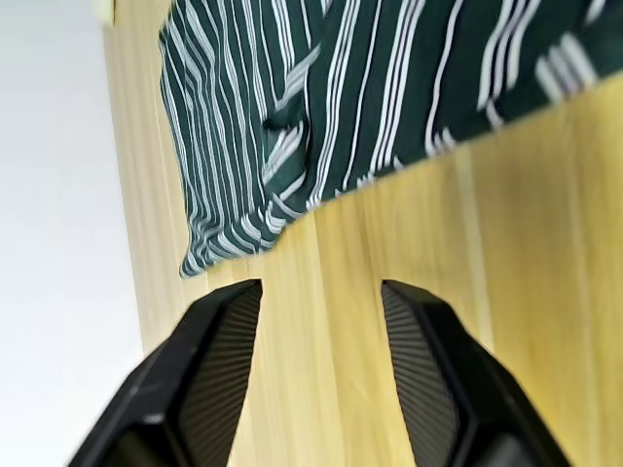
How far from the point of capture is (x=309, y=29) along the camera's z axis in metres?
0.166

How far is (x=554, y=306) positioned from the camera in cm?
10.6

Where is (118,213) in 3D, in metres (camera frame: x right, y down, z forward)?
(-0.449, -0.089, 0.670)

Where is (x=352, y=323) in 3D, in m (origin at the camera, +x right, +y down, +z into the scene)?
(0.022, 0.042, 0.176)

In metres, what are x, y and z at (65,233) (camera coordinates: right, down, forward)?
(-0.518, -0.041, 0.609)

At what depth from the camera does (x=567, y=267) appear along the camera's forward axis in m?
0.102

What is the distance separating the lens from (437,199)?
12.8 centimetres

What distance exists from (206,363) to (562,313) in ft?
0.388

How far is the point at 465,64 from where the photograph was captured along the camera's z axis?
0.112m

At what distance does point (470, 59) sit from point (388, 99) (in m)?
0.033

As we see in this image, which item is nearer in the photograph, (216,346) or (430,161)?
(216,346)

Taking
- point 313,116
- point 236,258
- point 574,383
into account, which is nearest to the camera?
point 574,383

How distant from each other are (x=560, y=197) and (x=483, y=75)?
0.172 ft

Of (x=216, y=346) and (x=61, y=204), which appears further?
(x=61, y=204)

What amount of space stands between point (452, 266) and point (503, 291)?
2.1 cm

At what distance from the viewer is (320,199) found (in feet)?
0.580

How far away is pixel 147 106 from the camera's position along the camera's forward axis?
0.446 m

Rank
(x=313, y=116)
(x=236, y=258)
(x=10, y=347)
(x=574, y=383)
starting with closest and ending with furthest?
(x=574, y=383) < (x=313, y=116) < (x=236, y=258) < (x=10, y=347)

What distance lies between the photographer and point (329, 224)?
178 mm

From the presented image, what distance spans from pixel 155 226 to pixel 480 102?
51.4cm

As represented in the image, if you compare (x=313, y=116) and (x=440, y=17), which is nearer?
(x=440, y=17)

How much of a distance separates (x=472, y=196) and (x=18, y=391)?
80.0 cm

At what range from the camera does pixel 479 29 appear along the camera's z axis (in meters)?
0.109
